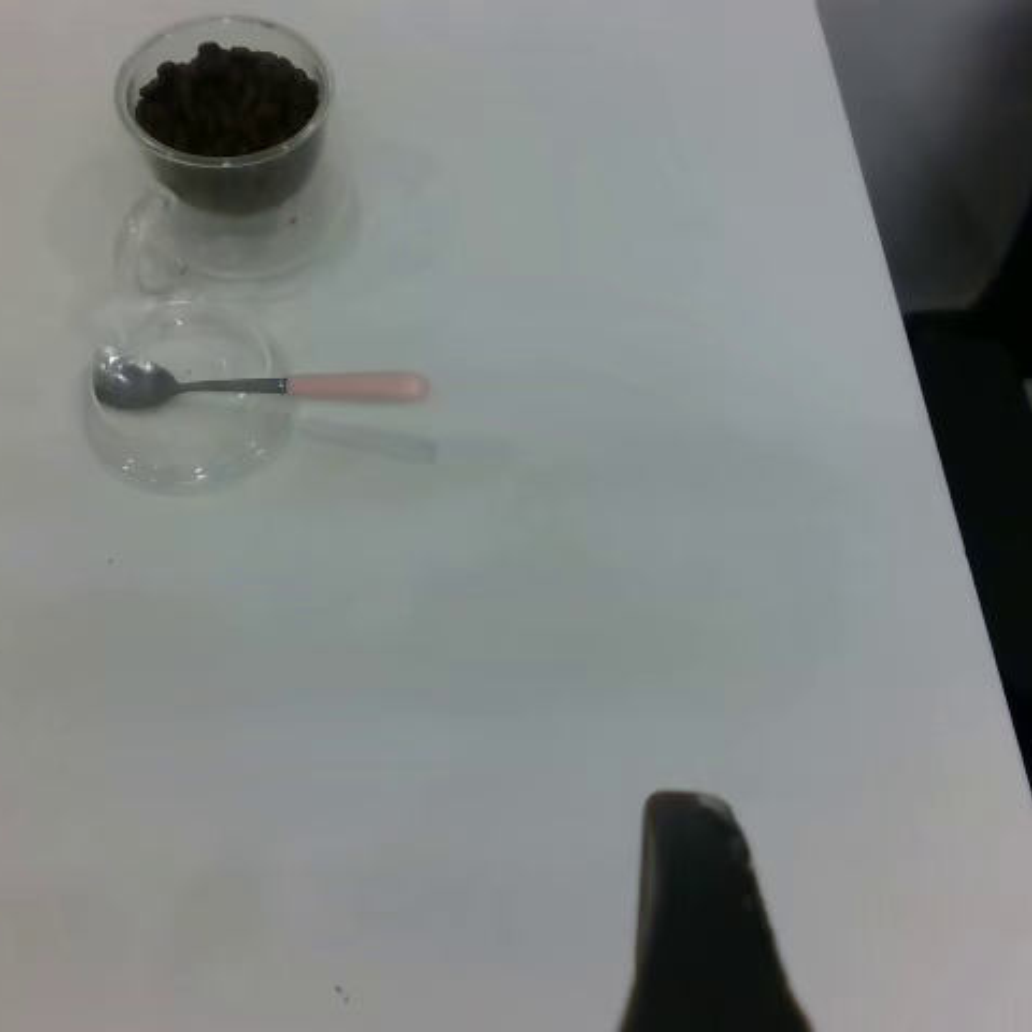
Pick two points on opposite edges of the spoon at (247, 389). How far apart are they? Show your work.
Actual size ≈ 13.4 cm
Edges: (93, 380), (419, 399)
Size in the image = √((419 − 93)² + (399 − 380)²) = 327 px
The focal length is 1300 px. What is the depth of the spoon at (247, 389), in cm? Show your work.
Depth = focal length × actual size ÷ size in the image = 1300 × 13.4 ÷ 327 = 53.3 cm
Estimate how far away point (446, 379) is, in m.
0.553
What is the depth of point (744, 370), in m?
0.561
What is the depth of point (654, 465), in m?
0.537
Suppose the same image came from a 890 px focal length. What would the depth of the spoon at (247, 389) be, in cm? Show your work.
Depth = focal length × actual size ÷ size in the image = 890 × 13.4 ÷ 327 = 36.5 cm
